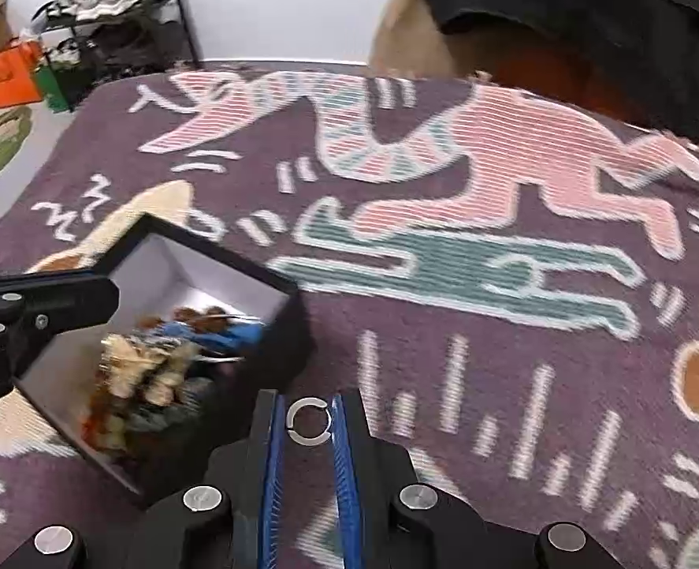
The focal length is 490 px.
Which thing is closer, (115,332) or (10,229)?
(115,332)

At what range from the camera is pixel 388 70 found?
52.1 centimetres

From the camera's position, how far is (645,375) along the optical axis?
0.232 meters

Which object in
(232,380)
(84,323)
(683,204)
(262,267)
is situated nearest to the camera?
(84,323)

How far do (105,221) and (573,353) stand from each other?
1.056 feet

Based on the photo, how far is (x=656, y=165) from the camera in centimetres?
31.0

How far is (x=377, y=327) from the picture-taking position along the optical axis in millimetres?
261

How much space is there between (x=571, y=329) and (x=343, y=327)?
0.423ft

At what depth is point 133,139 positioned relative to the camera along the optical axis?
0.378 metres

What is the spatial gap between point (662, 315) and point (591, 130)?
0.493ft

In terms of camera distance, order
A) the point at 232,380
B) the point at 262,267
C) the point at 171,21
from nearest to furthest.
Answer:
the point at 232,380 < the point at 262,267 < the point at 171,21

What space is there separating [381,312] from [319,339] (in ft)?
0.121

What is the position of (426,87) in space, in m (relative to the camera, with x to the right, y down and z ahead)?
(0.062, -0.151, 0.353)

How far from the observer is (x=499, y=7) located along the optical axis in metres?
0.412

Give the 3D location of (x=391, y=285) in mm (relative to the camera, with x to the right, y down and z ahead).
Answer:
(24, 0, 277)

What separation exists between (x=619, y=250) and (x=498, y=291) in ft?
0.321

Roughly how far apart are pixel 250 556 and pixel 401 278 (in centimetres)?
22.4

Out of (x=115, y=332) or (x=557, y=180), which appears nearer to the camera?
(x=115, y=332)

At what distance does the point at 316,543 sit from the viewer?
0.195 meters

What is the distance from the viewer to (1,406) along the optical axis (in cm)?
23.5

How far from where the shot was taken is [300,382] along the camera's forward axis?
243 millimetres

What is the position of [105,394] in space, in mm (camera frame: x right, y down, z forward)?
(-113, 52, 203)

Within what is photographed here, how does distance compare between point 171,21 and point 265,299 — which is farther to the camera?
point 171,21
